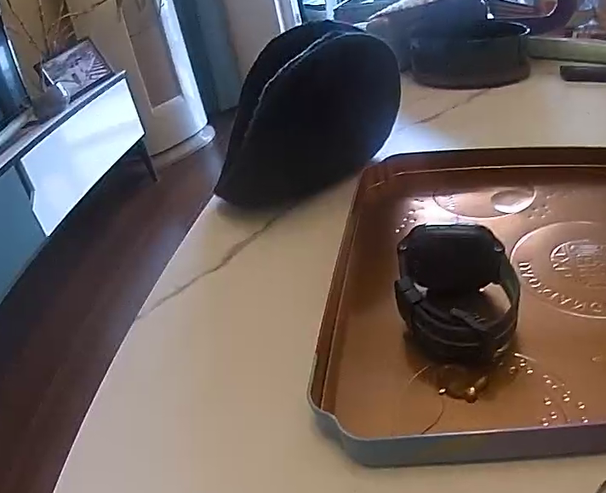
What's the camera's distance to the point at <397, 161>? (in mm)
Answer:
Approximately 393 millimeters.
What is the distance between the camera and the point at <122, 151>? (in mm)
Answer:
Approximately 1622 millimeters.
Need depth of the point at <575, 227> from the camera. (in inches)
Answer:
Approximately 11.7 inches.
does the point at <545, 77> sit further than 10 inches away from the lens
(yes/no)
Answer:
Yes.
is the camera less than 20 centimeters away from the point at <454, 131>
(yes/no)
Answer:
No.
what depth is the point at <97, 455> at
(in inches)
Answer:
Approximately 9.8 inches.
